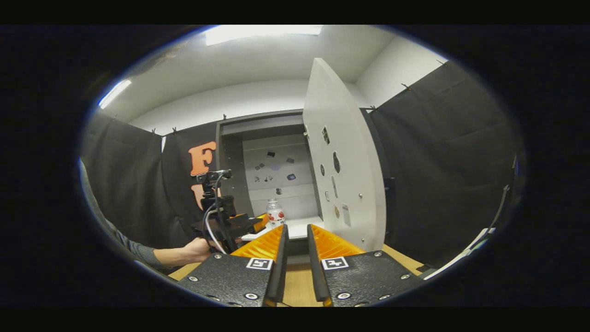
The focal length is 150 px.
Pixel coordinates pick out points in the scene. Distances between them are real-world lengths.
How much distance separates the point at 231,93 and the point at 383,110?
1777 mm

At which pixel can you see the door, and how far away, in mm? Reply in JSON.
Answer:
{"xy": [345, 175], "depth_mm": 240}

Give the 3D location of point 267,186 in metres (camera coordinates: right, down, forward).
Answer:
(-0.176, 0.119, 0.893)

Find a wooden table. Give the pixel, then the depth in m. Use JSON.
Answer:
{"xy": [299, 281], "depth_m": 0.534}

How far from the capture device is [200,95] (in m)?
1.442

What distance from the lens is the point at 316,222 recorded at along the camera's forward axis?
75.1 cm

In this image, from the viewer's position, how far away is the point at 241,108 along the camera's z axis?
4.936 ft

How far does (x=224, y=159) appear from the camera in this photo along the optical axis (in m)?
0.589

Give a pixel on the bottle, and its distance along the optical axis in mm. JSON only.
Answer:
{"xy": [275, 213], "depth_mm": 536}

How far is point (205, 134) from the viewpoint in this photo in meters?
1.114

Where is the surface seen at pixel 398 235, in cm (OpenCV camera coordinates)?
(93.2, 68.2, 95.9)

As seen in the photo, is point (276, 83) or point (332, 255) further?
point (276, 83)

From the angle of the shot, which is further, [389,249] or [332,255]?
[389,249]

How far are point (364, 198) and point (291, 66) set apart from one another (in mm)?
2014

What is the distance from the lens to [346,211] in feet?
0.838

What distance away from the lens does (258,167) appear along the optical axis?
35.42 inches

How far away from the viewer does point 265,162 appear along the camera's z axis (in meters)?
0.907

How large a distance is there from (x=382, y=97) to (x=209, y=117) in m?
2.149

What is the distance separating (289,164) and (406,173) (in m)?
0.945
